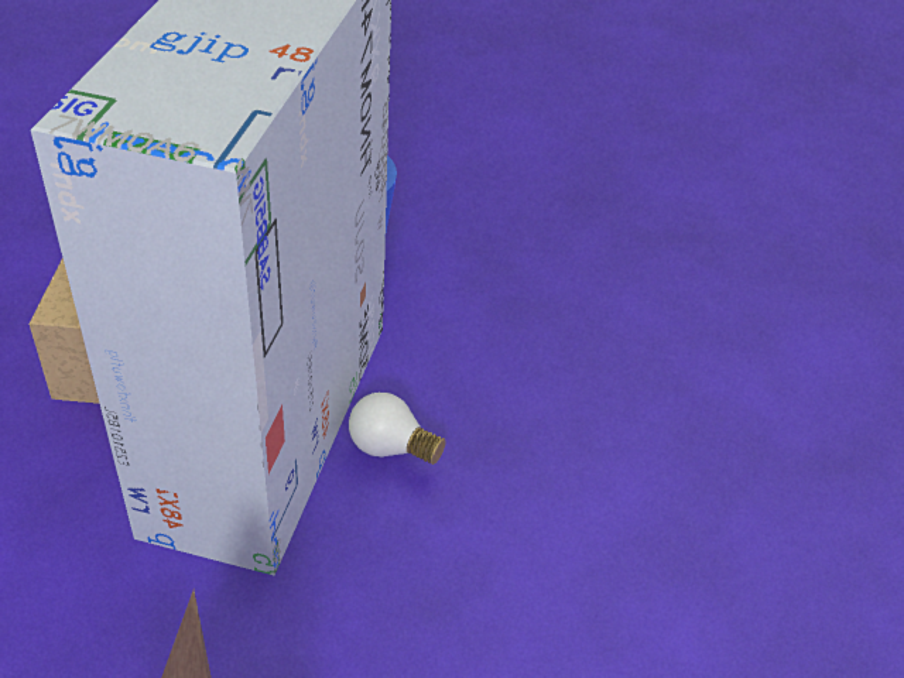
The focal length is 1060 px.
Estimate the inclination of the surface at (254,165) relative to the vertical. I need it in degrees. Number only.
0
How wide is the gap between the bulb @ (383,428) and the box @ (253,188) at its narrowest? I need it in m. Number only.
0.006
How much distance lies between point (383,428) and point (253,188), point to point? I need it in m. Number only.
0.162
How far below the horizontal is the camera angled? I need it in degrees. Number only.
45
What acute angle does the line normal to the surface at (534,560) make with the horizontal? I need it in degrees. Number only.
90
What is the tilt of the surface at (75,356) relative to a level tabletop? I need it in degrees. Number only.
90
